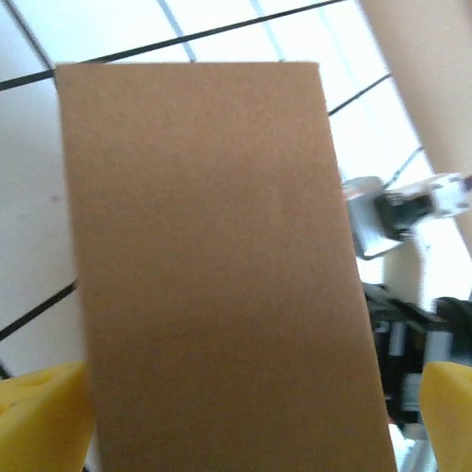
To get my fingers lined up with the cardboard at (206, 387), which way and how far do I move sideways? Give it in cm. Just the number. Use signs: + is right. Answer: -1.0
